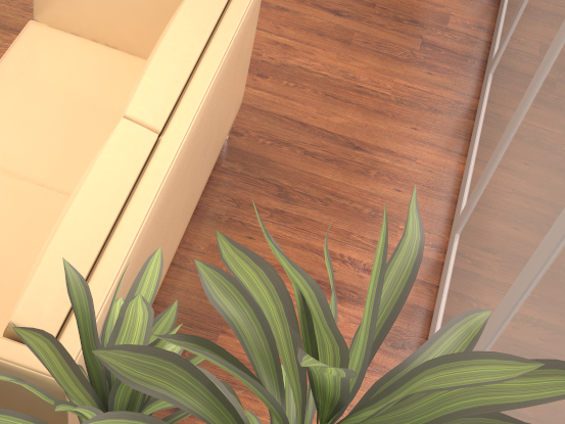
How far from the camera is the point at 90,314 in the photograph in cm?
161

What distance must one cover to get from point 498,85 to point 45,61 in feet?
6.16

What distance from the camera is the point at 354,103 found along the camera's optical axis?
4202 mm

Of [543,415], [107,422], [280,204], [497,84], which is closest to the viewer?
[107,422]

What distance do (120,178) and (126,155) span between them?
3.4 inches

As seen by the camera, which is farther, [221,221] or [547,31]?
[221,221]

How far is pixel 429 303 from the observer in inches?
139

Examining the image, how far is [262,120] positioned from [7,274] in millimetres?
1580

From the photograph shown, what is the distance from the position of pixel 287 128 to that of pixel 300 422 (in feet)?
9.59

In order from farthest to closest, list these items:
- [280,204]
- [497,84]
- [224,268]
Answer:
[497,84] → [280,204] → [224,268]

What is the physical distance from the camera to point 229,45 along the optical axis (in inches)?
121

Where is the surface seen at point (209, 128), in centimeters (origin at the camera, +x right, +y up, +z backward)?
(-25, 28, -313)

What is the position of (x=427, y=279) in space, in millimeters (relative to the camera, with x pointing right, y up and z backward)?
(576, -271, -3616)

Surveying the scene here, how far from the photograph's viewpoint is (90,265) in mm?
2378

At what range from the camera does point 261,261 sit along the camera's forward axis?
1.05 metres

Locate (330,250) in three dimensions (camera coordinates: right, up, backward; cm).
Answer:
(19, -16, -362)

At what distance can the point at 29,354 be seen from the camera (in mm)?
2191

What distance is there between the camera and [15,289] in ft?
9.05

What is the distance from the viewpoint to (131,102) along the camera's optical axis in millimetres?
2763

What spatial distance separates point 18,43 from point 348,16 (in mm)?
1778

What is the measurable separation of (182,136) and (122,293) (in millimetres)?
557

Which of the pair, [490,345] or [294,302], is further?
[294,302]

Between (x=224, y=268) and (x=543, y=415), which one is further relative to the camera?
(x=224, y=268)
